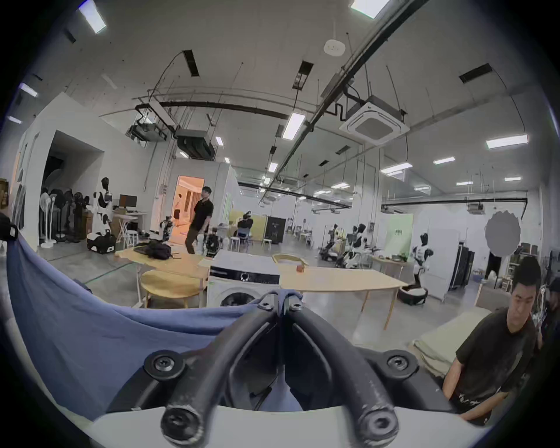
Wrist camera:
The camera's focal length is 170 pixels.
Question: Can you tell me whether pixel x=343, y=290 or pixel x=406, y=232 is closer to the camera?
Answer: pixel x=343, y=290

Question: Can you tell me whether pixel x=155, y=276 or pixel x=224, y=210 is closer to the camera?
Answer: pixel x=155, y=276

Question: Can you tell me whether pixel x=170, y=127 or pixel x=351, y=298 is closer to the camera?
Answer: pixel x=351, y=298

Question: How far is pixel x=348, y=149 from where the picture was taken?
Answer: 22.8 ft

